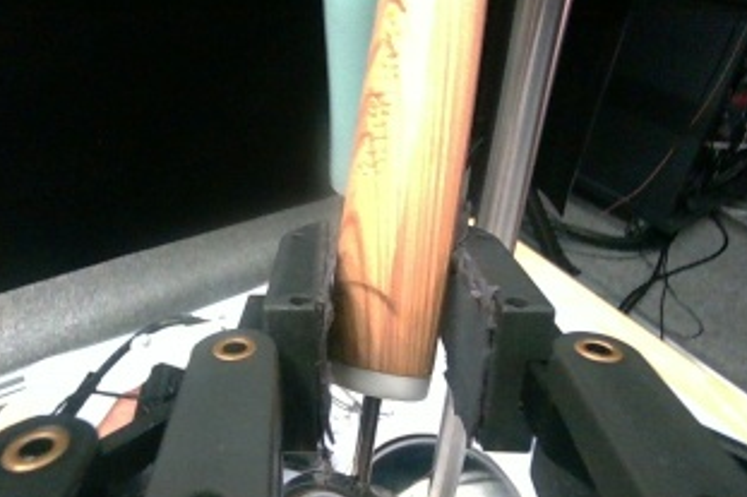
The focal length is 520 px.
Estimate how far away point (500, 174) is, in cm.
19.3
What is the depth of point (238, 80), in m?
1.23
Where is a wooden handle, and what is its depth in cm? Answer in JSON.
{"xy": [402, 200], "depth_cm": 9.6}
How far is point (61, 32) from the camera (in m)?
0.98
